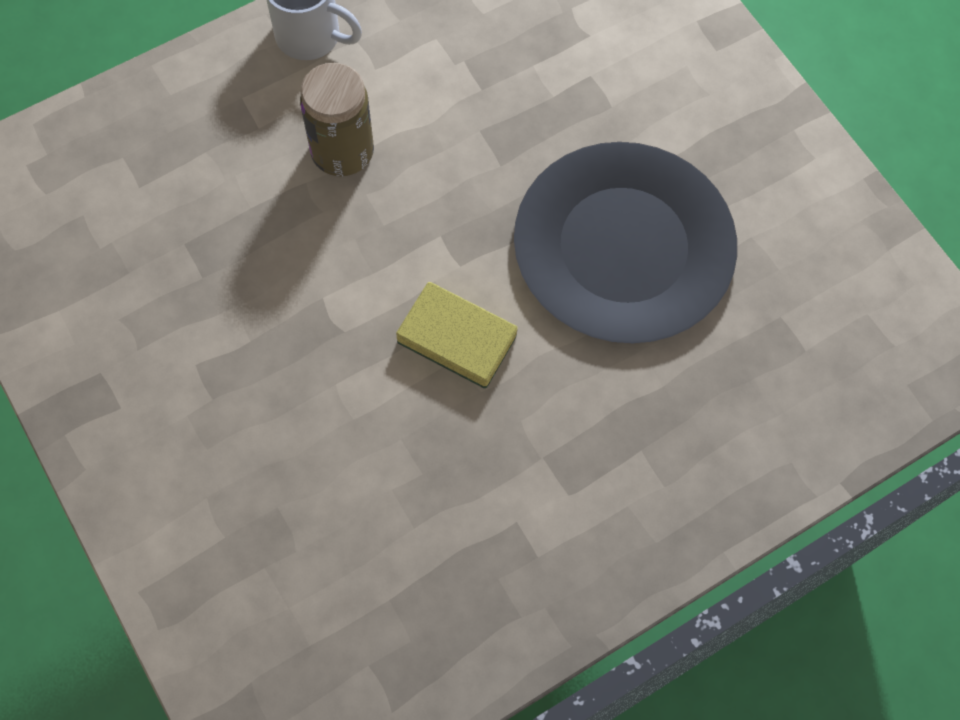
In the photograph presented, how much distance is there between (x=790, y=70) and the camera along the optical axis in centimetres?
138.4

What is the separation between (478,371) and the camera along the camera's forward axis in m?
1.222

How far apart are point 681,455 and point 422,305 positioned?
11.67 inches

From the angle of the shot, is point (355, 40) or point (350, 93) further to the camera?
point (355, 40)

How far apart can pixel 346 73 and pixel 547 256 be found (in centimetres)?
27.4

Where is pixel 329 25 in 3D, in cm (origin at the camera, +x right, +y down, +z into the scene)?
(-16.3, -36.1, 134.3)

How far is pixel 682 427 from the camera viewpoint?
1231mm

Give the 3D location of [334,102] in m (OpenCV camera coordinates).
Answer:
(-0.143, -0.252, 1.219)

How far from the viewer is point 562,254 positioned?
1292 mm

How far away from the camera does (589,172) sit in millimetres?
1320

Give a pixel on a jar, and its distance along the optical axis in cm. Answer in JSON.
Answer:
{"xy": [337, 119], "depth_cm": 122.0}

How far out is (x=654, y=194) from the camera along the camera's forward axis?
1.319 metres

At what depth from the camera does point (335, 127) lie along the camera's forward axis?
1.230 meters

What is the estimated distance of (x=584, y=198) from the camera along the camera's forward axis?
4.318ft

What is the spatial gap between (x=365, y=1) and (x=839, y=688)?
1238 millimetres

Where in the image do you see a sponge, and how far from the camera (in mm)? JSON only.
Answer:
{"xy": [456, 334], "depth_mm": 1236}

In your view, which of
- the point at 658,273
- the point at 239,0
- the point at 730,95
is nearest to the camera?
the point at 658,273

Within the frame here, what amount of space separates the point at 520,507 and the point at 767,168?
0.462 metres

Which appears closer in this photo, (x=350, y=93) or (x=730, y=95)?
(x=350, y=93)
